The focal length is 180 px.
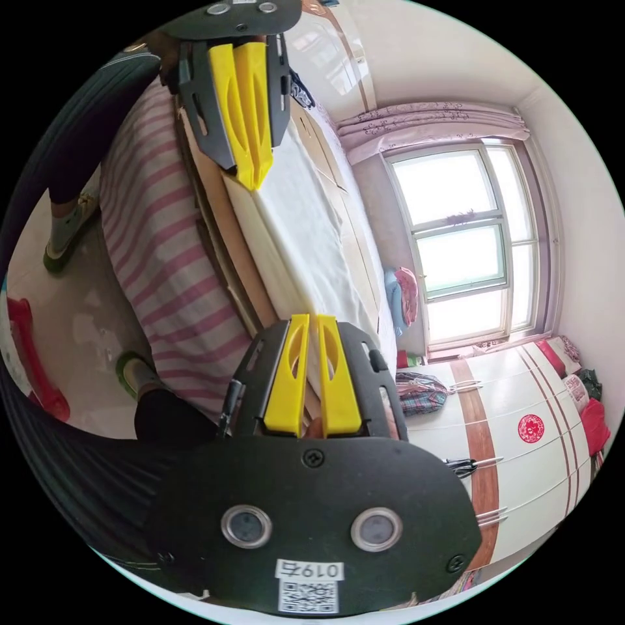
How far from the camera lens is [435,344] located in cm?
359.0

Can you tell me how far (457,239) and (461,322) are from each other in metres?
1.760

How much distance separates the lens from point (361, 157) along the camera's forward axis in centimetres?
208.6

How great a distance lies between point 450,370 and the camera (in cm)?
269.0

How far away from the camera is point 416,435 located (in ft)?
6.565

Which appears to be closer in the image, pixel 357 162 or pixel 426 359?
pixel 357 162

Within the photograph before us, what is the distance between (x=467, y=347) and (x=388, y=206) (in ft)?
10.752

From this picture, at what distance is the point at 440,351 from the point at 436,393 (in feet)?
5.198

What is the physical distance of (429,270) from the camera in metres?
2.991

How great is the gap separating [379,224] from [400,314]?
150.8 cm

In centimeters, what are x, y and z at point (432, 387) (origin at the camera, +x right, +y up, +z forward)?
(186.3, -104.3, 233.4)

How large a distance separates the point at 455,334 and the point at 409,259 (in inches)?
84.89

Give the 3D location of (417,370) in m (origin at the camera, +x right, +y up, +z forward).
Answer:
(1.974, -0.948, 2.985)

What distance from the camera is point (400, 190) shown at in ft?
7.790

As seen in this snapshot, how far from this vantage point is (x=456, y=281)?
288.2cm

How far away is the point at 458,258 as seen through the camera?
267.6 cm

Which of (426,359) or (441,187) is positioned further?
(426,359)

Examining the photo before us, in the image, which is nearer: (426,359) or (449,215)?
(449,215)

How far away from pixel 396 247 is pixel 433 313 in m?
1.676

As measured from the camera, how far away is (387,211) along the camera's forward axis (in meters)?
2.539

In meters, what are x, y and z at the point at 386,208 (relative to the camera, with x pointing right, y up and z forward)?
(1.223, 1.781, 2.517)
